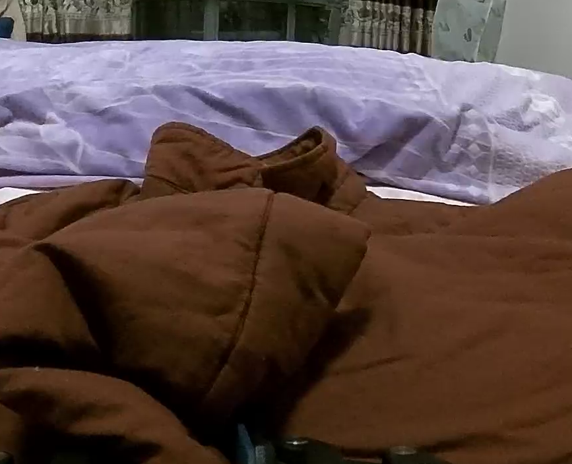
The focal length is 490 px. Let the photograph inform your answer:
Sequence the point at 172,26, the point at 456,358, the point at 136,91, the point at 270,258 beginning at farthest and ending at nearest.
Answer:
the point at 172,26 → the point at 136,91 → the point at 456,358 → the point at 270,258

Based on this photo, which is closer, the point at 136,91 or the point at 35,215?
the point at 35,215

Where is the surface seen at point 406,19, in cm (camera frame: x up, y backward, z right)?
(105.5, -224.9, 62.0)

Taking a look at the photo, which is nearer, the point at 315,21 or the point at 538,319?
the point at 538,319

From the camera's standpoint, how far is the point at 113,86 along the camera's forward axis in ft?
1.514

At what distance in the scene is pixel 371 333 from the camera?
15.3 cm

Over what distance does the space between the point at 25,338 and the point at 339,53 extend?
627 mm

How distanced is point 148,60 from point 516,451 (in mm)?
614

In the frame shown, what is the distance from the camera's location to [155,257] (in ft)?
0.372

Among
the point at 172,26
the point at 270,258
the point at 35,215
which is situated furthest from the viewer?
the point at 172,26

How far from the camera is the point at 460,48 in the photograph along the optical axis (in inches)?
85.17

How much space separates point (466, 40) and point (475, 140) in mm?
2010

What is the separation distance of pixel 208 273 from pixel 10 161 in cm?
36.6

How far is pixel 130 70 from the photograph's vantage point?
57.8 centimetres

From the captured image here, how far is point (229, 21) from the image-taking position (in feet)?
10.574

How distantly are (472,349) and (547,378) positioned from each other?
1.13 inches

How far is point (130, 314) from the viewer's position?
0.106 meters

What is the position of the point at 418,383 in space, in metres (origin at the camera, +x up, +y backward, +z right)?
(-0.044, -0.141, 0.041)

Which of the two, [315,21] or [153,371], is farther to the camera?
[315,21]

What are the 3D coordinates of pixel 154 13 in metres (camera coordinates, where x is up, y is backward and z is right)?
(1.468, -2.972, -0.792)

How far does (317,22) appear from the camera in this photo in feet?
10.288

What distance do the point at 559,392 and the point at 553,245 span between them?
94 mm

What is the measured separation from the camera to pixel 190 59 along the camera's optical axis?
23.62 inches
